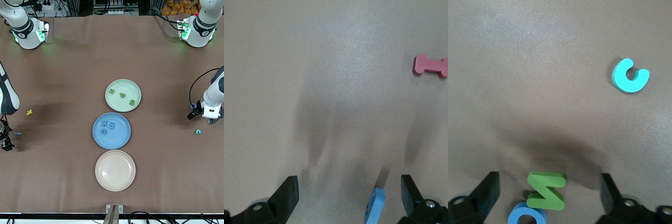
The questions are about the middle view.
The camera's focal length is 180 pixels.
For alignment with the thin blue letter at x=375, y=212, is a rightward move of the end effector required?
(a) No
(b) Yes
b
